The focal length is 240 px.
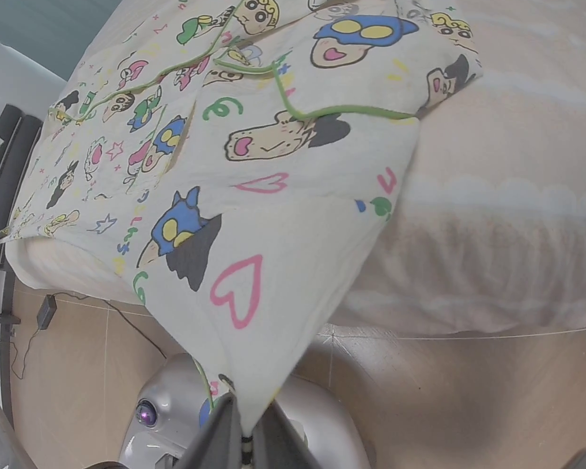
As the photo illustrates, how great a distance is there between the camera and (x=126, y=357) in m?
0.64

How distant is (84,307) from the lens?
774 millimetres

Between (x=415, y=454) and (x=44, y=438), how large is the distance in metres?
1.84

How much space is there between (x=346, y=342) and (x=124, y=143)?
20.34 inches

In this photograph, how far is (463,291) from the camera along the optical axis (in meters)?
0.12

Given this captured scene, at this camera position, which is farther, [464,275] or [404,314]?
[404,314]

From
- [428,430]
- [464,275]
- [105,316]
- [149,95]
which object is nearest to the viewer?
[464,275]

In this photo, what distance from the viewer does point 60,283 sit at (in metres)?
0.27

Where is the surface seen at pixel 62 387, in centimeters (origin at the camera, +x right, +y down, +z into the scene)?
(-107.0, 71.8, 68.4)

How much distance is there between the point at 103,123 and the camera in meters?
0.21

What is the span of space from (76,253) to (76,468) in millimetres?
1375

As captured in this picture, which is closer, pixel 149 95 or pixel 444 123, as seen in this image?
pixel 444 123

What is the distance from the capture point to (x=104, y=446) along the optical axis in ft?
1.80

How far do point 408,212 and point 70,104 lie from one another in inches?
18.00

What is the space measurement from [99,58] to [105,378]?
3.253 feet

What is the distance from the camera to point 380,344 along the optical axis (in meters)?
0.48

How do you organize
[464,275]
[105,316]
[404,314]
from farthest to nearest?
1. [105,316]
2. [404,314]
3. [464,275]

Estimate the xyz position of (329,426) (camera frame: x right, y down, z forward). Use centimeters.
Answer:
(6.3, 26.3, 28.4)

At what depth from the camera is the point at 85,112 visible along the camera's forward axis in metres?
0.27

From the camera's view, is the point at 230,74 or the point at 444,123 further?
the point at 230,74

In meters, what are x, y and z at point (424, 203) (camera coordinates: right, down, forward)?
(0.065, -0.016, 0.118)

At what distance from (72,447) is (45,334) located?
64.1 centimetres

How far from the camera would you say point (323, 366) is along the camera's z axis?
0.49 meters
